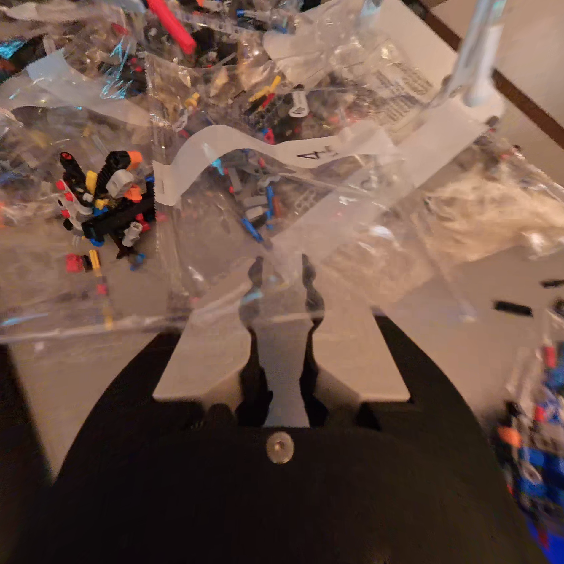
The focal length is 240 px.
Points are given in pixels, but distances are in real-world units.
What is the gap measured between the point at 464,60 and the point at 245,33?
8.26 inches

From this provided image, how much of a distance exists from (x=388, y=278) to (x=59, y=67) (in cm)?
34.5

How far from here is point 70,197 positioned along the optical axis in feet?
0.477

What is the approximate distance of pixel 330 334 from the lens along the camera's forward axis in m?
0.082

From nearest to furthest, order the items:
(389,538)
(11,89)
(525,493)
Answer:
(389,538) < (525,493) < (11,89)

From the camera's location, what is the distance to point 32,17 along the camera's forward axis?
0.248m

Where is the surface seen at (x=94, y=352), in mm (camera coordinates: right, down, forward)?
(-144, 54, 184)

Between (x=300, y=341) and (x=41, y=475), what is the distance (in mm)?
195

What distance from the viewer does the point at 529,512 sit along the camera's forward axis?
141mm

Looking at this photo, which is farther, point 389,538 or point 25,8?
point 25,8

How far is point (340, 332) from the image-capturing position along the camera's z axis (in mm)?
82

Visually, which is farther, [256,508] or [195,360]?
[195,360]

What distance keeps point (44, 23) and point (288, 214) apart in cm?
33.3

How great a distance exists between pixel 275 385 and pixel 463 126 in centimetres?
25.9

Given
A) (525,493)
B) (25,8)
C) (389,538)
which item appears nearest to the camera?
(389,538)

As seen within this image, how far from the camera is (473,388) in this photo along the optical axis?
0.577 feet

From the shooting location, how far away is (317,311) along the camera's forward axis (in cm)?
10.2

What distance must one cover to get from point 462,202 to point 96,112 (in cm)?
33.9

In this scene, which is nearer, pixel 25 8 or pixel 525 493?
pixel 525 493

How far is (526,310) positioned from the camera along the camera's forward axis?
18.4cm

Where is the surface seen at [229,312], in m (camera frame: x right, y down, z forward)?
(-0.020, 0.012, 0.092)

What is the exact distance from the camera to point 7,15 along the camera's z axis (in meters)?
0.253

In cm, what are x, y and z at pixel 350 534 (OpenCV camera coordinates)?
(1.1, 4.1, 3.9)
